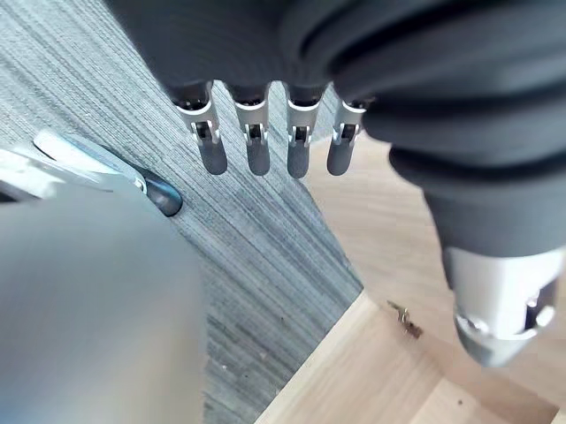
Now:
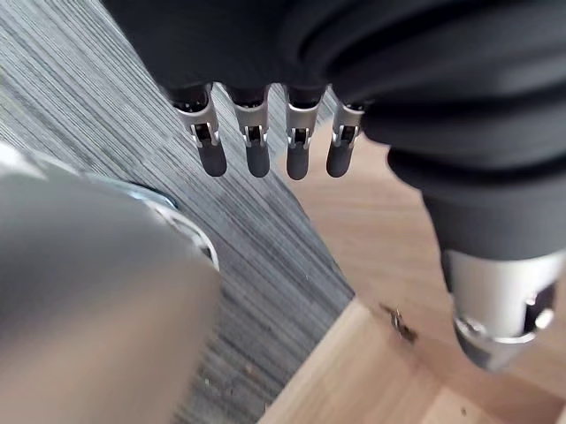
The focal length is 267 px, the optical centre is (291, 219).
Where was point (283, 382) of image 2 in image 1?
[294, 368]
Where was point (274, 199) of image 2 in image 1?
[289, 194]
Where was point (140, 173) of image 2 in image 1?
[161, 170]
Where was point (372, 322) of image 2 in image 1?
[379, 316]
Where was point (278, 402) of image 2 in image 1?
[288, 387]
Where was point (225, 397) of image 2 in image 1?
[240, 382]
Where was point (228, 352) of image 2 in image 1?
[243, 340]
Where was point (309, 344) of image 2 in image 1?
[319, 335]
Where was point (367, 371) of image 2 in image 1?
[374, 360]
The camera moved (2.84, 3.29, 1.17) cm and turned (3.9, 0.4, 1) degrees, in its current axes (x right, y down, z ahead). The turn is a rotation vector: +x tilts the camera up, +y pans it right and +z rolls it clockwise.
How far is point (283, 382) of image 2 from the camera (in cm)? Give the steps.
In image 1: (294, 368)
Lens distortion: small
Without the rotation = (294, 368) rotated by (-3.9, -0.4, -1) degrees = (295, 393)
Disparity in x = 295 - 283 = 12 px
Pixels from centre = 295 - 291 = 4 px
Depth = (focal length × move right - pixels from centre × move ahead) / disparity = (267 × 2.84 - 4 × 1.17) / 12 = (758.28 - 4.68) / 12 = 753.6 / 12 = 62.8 cm
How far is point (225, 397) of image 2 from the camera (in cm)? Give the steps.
In image 1: (240, 382)
Lens distortion: small
Without the rotation = (240, 382) rotated by (-3.9, -0.4, -1) degrees = (239, 409)
Disparity in x = 239 - 225 = 14 px
Pixels from centre = 239 - 291 = -52 px
Depth = (focal length × move right - pixels from centre × move ahead) / disparity = (267 × 2.84 - (-52) × 1.17) / 14 = (758.28 - (-60.84)) / 14 = 819.12 / 14 = 58.5 cm
